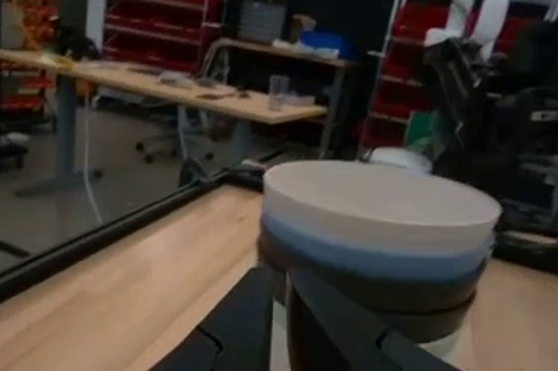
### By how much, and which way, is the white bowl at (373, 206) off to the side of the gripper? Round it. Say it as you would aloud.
seven centimetres right

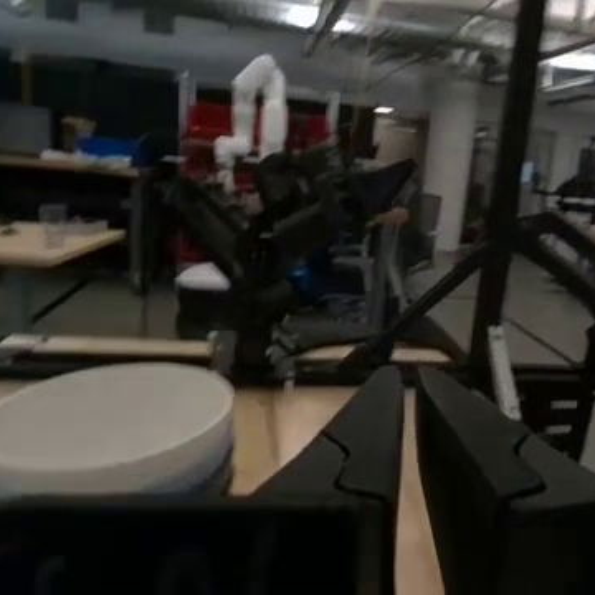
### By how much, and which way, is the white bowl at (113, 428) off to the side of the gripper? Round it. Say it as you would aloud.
seventeen centimetres left

